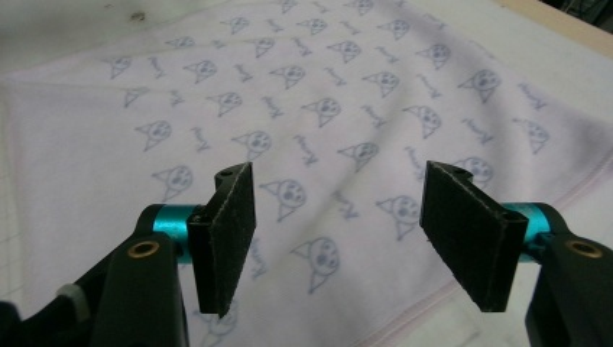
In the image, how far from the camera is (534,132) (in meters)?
0.232

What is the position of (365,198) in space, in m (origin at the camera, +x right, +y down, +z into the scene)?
(0.038, 0.017, 0.204)

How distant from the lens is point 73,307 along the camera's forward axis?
0.197 ft

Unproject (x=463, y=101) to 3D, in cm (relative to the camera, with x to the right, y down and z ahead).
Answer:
(12.6, -5.7, 25.1)

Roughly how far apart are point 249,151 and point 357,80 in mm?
114

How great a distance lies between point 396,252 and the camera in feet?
0.600

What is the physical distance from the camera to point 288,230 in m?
0.194

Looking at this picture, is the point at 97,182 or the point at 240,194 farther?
the point at 97,182

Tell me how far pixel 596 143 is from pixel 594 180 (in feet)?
0.114

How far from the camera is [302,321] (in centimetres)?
16.4

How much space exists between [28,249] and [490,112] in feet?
1.101

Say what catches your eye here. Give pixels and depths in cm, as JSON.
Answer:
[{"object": "cloth", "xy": [304, 123], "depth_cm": 24.4}]

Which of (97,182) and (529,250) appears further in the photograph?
(97,182)

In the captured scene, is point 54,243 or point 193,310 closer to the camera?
point 193,310

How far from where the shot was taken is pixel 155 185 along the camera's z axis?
0.218 metres

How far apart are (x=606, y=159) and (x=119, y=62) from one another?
0.410 m

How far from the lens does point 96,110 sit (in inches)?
10.44

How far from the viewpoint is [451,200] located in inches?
3.53
